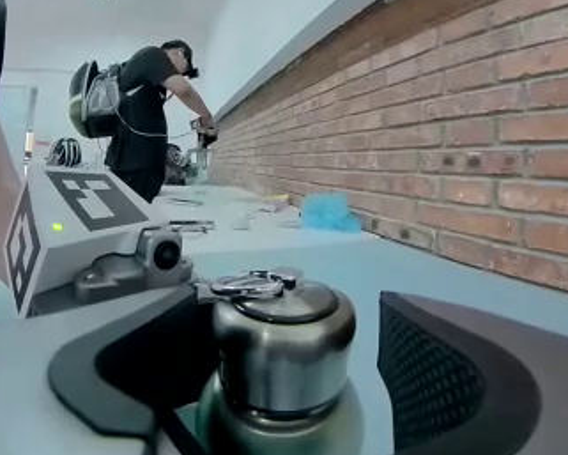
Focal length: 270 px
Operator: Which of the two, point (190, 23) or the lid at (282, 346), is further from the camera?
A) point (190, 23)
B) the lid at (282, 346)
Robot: A)
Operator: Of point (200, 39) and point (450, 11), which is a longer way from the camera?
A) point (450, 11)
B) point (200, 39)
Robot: B)
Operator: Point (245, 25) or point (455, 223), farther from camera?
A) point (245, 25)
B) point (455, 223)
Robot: A)
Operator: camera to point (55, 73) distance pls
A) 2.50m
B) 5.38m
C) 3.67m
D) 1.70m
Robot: A)
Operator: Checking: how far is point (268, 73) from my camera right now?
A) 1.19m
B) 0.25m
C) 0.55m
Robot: A)
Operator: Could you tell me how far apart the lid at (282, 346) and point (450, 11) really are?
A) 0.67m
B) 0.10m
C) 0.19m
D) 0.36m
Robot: A)
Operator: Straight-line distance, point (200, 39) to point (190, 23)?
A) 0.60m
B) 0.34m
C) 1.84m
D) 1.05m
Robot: B)
